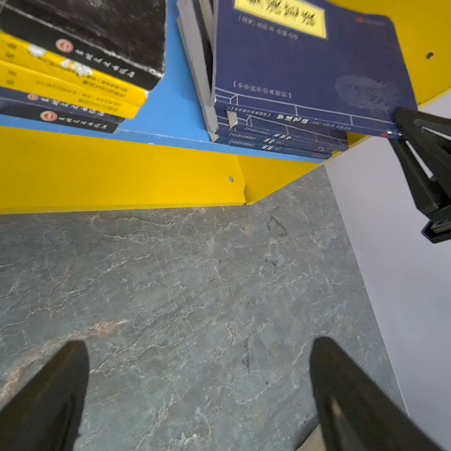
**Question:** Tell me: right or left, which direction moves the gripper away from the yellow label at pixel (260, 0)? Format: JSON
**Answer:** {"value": "left"}

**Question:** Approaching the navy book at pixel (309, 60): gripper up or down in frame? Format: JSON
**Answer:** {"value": "up"}

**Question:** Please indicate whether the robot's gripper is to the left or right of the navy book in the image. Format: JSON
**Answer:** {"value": "left"}

